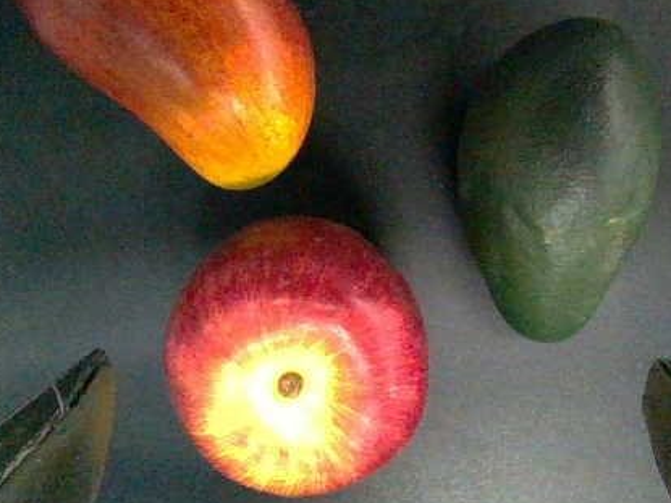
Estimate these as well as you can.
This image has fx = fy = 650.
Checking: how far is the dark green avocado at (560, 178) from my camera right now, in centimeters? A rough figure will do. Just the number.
17

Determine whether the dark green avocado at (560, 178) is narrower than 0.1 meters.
Yes.

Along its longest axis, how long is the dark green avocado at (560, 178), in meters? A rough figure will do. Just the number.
0.09

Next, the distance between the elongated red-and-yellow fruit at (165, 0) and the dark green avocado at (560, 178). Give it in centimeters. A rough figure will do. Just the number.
12

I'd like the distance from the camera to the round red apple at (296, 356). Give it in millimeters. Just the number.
164

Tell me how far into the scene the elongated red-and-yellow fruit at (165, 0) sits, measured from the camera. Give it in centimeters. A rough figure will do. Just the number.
17

